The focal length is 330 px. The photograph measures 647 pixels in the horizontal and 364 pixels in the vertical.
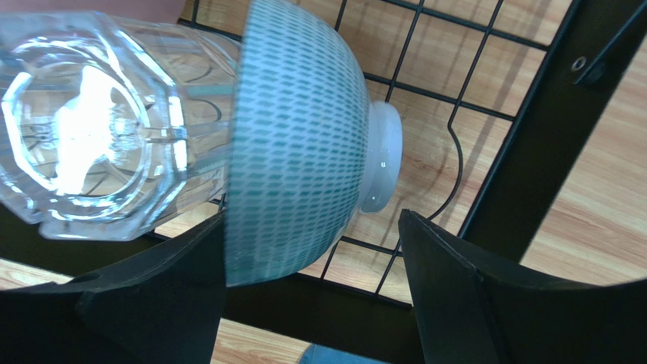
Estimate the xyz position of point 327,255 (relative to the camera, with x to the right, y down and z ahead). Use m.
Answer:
(0.005, 0.049, 0.213)

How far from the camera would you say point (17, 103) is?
0.090m

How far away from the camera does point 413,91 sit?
0.189 meters

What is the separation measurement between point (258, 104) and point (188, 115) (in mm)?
21

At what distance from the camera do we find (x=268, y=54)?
0.313ft

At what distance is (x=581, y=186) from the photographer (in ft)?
0.658

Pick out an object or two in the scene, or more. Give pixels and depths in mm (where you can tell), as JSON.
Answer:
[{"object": "clear glass cup", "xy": [91, 129]}, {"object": "teal bowl", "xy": [296, 129], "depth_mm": 97}]

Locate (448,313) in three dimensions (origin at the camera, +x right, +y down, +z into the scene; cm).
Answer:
(3.7, 3.8, 9.3)

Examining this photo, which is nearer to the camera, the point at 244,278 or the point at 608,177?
the point at 244,278

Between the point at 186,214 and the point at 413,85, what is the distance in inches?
6.43

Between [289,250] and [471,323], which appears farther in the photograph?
[289,250]

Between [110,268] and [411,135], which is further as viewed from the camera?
[411,135]

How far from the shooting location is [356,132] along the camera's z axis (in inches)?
4.37

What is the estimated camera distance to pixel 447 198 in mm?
206

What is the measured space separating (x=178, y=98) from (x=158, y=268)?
0.150ft

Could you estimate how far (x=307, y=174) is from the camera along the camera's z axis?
0.101 metres

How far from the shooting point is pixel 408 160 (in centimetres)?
20.1

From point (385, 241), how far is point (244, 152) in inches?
5.82
